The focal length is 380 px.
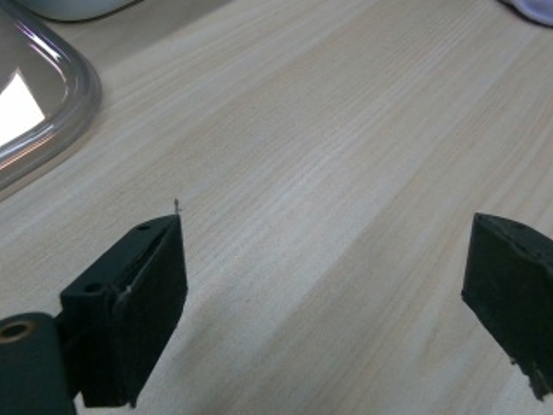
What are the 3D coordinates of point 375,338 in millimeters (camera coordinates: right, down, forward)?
(32, 42, 118)

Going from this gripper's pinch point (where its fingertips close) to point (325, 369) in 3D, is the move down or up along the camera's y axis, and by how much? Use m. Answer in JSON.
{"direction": "down", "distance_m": 0.042}

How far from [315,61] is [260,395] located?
15.0 cm

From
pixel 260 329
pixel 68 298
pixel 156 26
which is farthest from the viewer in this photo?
pixel 156 26

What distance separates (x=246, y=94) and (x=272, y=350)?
0.111m

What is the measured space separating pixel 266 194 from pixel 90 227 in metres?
0.063

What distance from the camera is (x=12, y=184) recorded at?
140 millimetres

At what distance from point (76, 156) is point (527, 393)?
17.7 centimetres

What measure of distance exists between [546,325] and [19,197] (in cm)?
15.9

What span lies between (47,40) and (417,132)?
17.4cm

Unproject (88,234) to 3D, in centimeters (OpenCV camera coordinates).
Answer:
(-6.4, 0.9, 13.1)

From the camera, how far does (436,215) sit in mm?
143

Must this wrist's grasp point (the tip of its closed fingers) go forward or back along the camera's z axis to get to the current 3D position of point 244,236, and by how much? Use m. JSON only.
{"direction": "forward", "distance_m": 0.022}

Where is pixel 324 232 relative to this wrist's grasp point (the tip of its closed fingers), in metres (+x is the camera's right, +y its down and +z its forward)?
(0.002, 0.002, 0.024)

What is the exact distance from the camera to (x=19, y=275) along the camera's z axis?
0.123 m

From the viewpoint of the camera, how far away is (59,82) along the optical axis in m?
0.165

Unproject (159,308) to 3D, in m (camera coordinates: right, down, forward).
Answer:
(-0.025, 0.022, 0.081)

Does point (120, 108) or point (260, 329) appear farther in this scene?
point (120, 108)

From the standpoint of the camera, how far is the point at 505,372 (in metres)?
0.115

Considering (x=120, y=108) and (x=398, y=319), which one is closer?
(x=398, y=319)

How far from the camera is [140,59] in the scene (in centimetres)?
17.8

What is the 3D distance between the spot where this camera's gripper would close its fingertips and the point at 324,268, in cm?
2.2

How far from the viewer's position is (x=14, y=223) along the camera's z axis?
0.132m

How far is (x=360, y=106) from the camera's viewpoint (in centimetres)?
17.2

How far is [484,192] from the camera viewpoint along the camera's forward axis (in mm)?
150

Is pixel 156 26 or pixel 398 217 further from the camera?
pixel 156 26

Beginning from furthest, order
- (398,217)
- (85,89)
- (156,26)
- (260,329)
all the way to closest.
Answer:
1. (156,26)
2. (85,89)
3. (398,217)
4. (260,329)
